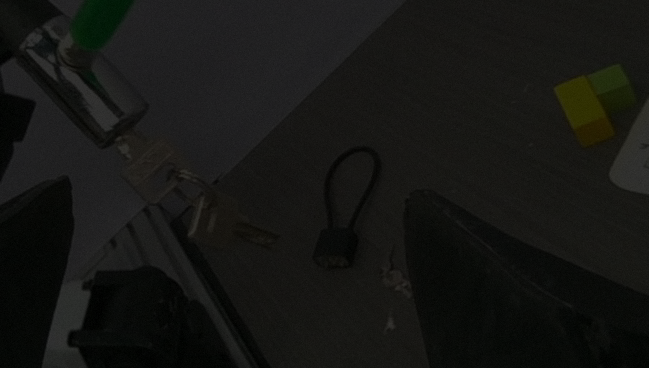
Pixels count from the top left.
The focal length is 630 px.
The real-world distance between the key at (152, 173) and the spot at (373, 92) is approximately 532 millimetres.
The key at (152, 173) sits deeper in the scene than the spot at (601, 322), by 115 millimetres.
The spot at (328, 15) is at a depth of 817 millimetres.
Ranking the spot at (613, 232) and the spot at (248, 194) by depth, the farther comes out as the spot at (248, 194).
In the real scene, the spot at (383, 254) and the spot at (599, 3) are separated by 307 millimetres, point to point.
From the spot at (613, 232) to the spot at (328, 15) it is 476 millimetres.
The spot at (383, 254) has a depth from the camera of 558 millimetres.
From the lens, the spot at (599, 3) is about 598 millimetres away.
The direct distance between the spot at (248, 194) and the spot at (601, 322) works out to 647 millimetres.
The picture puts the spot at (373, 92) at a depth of 701 millimetres.
